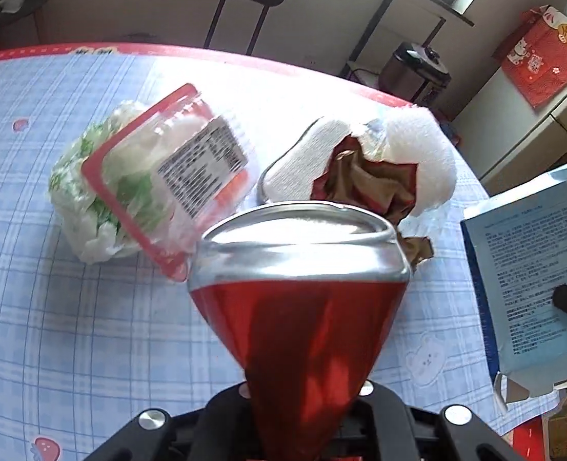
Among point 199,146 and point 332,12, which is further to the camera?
point 332,12

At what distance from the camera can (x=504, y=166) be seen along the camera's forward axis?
1.380 m

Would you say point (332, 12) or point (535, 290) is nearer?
point (535, 290)

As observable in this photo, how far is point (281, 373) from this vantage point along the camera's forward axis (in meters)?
0.061

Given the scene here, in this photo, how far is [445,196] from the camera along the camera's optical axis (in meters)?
0.307

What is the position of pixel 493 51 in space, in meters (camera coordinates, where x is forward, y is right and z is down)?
(1.344, 1.221, -1.100)

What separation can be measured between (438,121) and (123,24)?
170.7cm

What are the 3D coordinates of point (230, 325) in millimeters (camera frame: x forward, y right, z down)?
(63, -11, 20)

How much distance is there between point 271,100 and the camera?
0.460 metres

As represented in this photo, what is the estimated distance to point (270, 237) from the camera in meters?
0.069

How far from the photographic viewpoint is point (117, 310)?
24.1 cm

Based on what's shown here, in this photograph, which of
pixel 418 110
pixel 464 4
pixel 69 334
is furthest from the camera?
pixel 464 4

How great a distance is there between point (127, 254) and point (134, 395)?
11.8 centimetres

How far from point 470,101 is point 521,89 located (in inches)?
15.04

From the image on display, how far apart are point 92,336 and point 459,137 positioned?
1.988 m

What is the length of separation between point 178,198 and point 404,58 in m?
1.254

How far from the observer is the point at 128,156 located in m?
0.209

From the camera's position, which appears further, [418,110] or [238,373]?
[418,110]

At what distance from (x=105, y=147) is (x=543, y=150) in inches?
76.39

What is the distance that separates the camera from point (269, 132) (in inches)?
16.49

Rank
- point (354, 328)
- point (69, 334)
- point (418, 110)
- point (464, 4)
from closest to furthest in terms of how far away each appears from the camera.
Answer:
point (354, 328), point (69, 334), point (418, 110), point (464, 4)

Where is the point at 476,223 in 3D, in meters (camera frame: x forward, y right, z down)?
(0.230, 0.161, -0.008)

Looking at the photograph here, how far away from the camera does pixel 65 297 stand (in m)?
0.228
